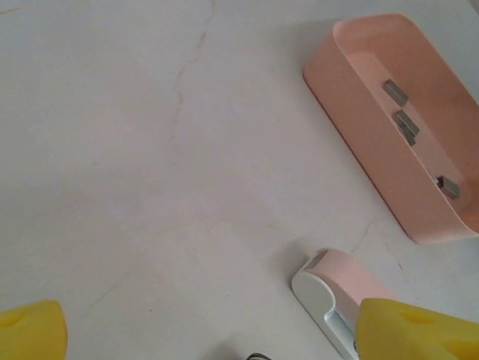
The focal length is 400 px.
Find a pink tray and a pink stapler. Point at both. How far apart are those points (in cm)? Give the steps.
Pink tray: at (368, 51), depth: about 37.2 cm
Pink stapler: at (331, 284), depth: about 20.4 cm
Gap across the image: about 19.3 cm
Depth gap = 37.2 - 20.4 = 16.8 cm
Straight-line distance = sqrt(gap across the image^2 + depth gap^2) = sqrt(19.3^2 + 16.8^2) = 25.6 cm
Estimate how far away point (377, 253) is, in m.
0.267
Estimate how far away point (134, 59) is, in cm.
24.8
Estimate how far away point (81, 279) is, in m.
0.178
